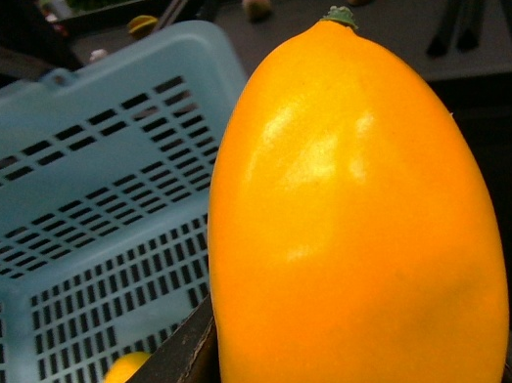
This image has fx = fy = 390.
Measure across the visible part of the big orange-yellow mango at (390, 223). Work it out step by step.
Actual span ≈ 5.1 cm
Edge pixels: (209, 223), (496, 223)
Span in the image = 496 - 209 = 287 px
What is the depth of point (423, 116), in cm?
6.6
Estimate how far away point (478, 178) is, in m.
0.069
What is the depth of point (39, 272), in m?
0.421
